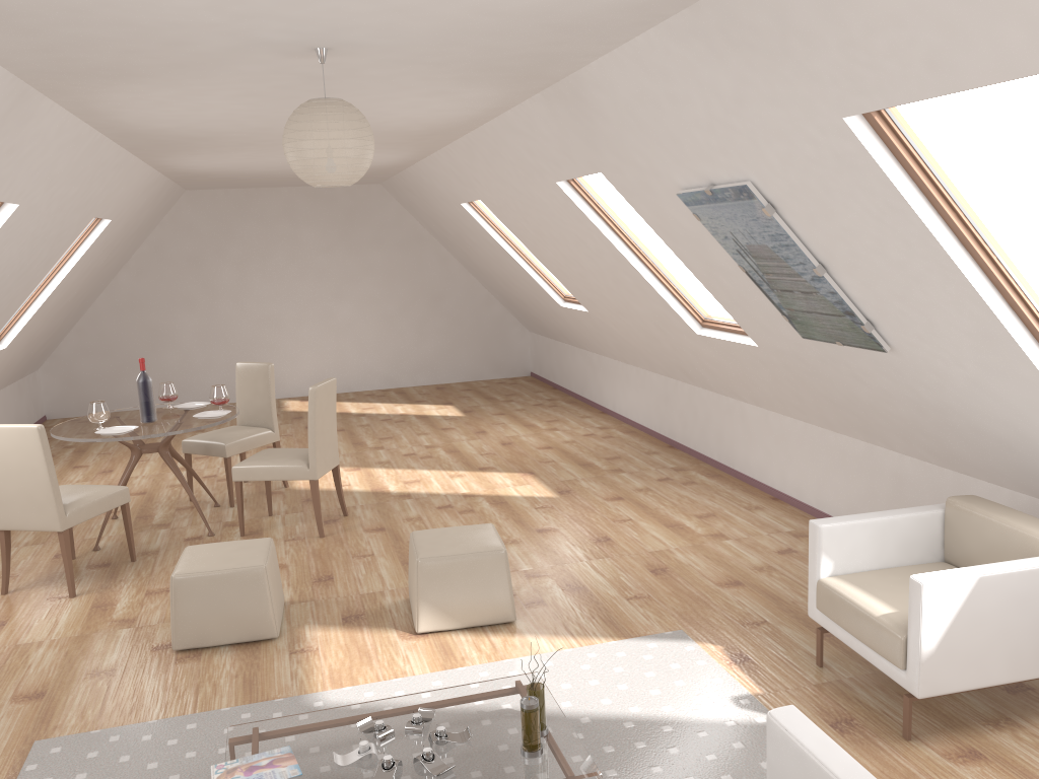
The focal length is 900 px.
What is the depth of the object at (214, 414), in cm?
613.2
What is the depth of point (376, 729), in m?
3.135
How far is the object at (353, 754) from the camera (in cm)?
300.7
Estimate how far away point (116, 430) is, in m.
5.726
